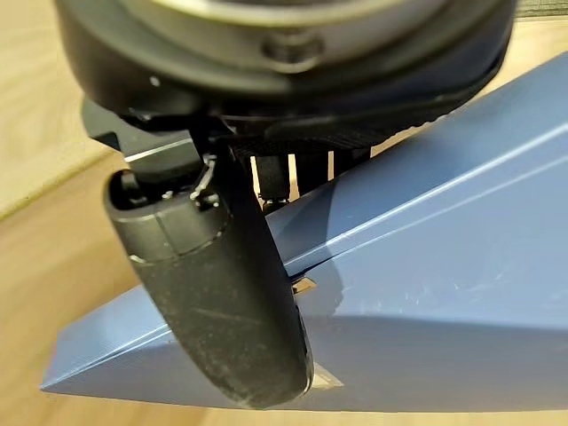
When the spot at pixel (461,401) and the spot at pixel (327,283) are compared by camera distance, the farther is the spot at pixel (461,401).
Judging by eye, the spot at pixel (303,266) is 0.086 metres from the camera.
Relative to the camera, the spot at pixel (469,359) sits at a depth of 0.120 metres.
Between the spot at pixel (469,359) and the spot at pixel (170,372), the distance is 0.140 metres.
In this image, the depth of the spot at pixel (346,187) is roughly 0.092 metres.
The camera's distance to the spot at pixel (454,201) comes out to 0.070 metres.
